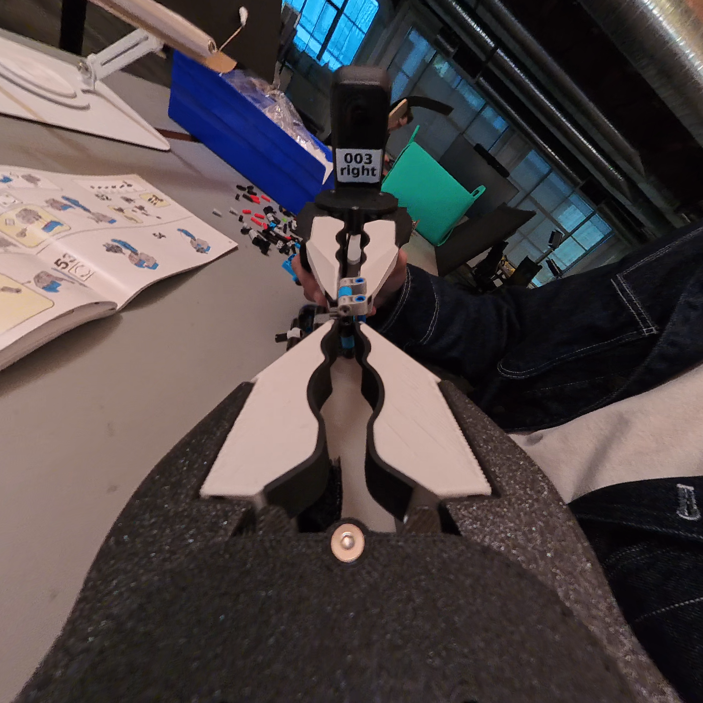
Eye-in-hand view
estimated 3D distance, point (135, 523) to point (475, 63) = 713 cm
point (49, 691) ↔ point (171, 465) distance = 3 cm
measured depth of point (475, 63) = 488 cm
